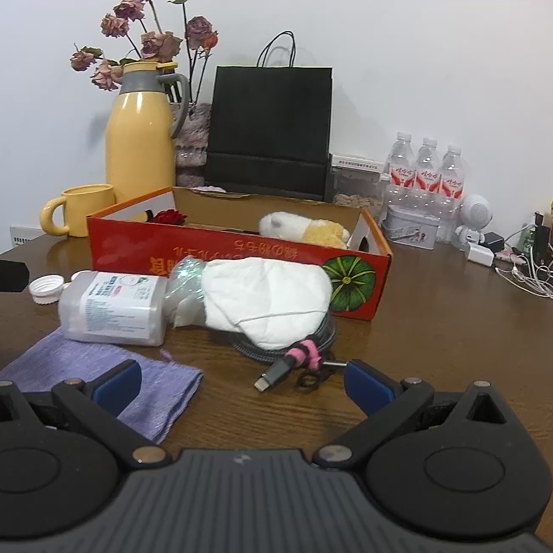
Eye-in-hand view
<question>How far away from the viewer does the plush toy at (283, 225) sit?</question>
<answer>0.403 m.</answer>
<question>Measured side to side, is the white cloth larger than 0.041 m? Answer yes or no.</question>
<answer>Yes.</answer>
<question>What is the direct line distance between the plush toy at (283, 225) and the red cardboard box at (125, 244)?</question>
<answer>0.198 m.</answer>
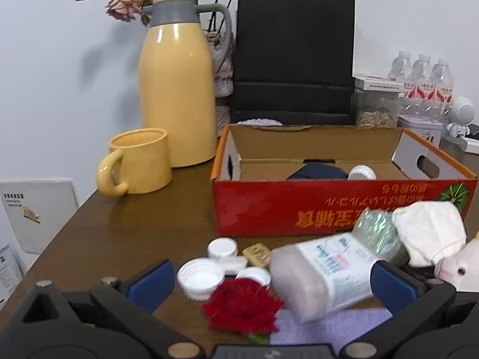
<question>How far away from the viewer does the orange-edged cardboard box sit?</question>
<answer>0.305 m.</answer>
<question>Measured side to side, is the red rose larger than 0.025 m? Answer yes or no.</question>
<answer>Yes.</answer>
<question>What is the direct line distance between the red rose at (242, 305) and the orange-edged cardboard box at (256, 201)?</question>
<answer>0.123 m.</answer>
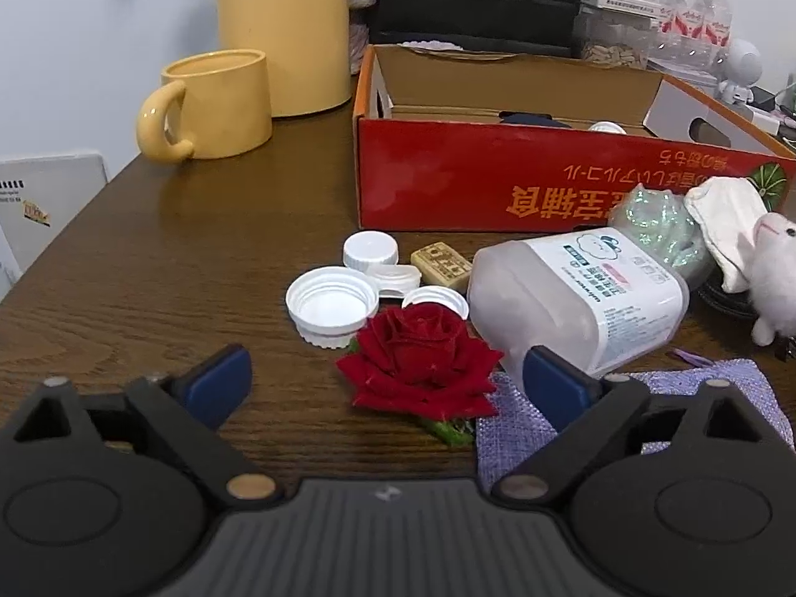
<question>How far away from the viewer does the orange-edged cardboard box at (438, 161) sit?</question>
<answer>0.245 m.</answer>
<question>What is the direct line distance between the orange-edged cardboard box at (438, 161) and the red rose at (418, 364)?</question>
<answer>0.125 m.</answer>
